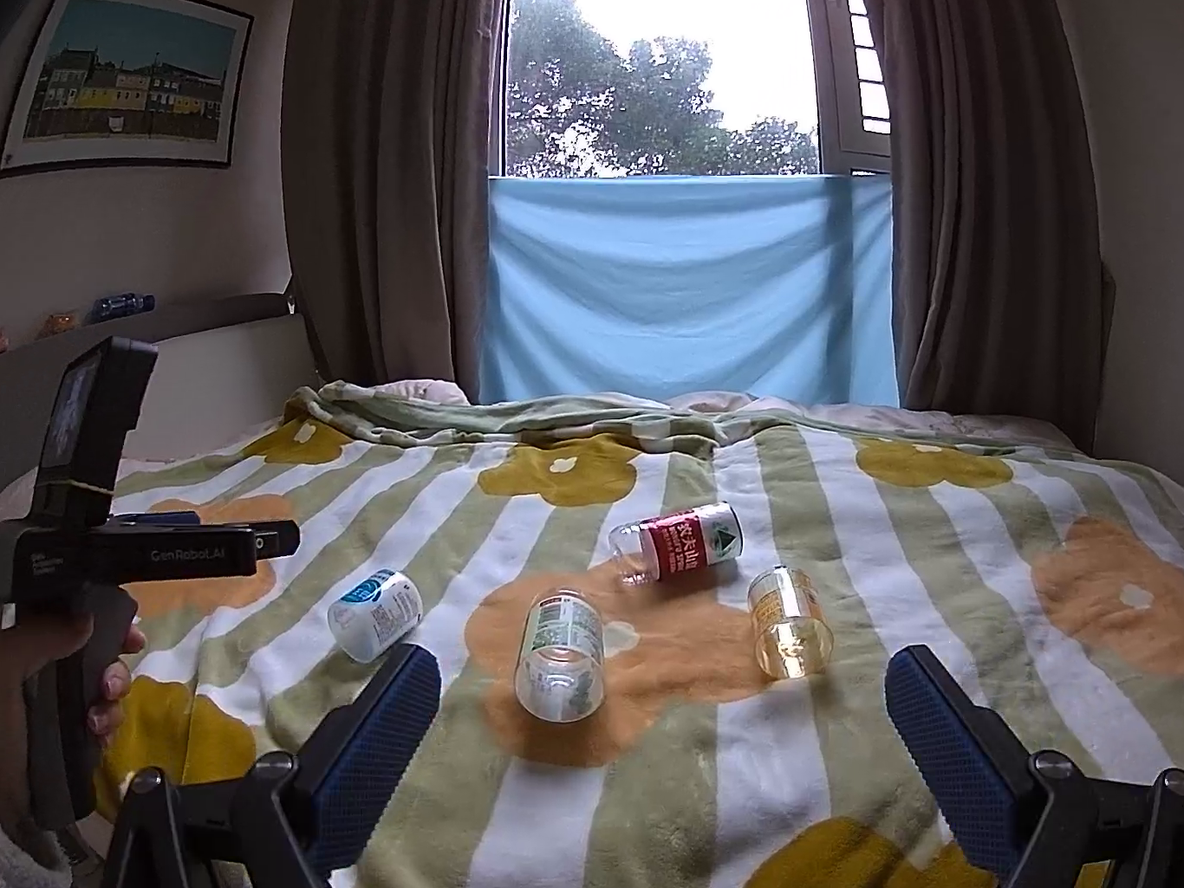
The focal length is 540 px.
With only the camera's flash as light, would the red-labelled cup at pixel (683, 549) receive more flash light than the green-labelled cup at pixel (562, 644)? no
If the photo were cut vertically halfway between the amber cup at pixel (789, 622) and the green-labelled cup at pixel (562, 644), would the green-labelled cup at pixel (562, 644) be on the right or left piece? left
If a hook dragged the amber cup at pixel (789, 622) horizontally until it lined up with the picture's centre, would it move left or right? left
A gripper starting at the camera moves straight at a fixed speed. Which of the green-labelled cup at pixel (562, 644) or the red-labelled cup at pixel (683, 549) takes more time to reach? the red-labelled cup
